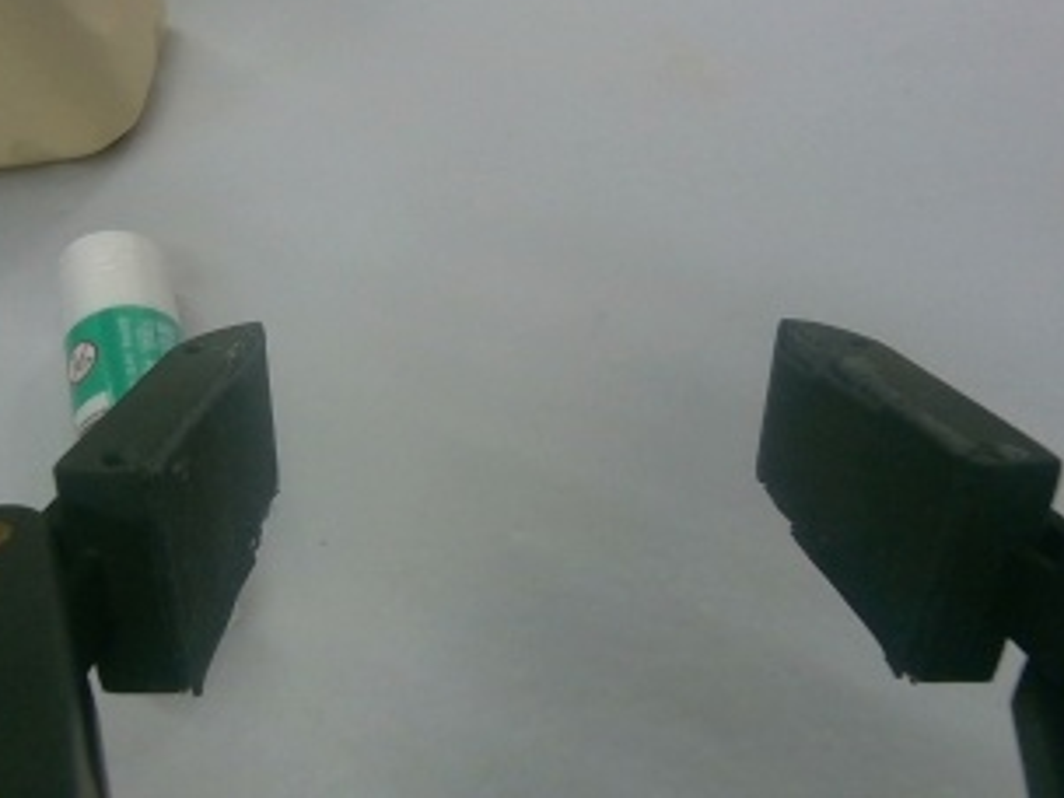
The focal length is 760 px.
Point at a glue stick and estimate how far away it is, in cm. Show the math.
Position in the image: (124, 327)
Endpoints: (67, 334), (175, 324)
Span in the image = √((175 - 67)² + (334 - 324)²) = 108 px
Physical span ≈ 2.2 cm
Depth = focal length × physical span / span in the image = 760 × 2.2 / 108 = 15.5 cm
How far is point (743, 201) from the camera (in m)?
0.198
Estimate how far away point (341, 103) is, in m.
0.233
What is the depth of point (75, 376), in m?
0.159
